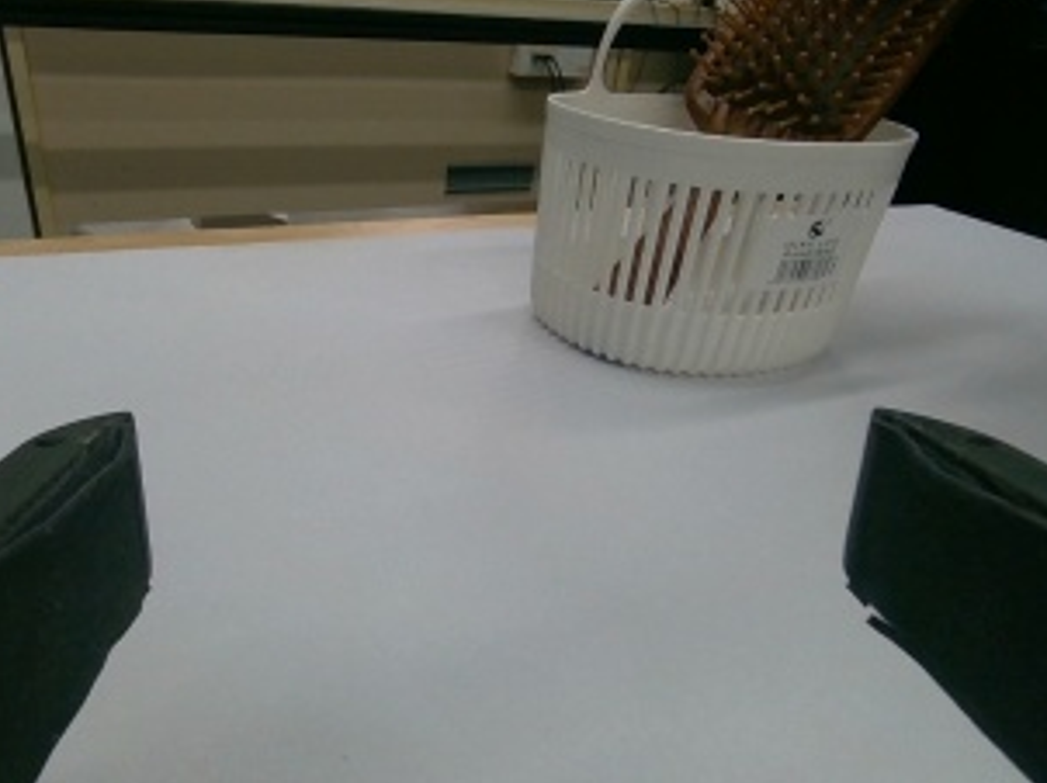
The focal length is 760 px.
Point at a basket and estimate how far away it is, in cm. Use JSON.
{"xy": [705, 230], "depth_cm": 29.0}
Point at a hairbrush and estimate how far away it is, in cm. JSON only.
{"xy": [819, 43], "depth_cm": 31.0}
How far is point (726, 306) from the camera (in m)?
0.30
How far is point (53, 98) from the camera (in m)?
1.25
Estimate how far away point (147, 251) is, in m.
0.42
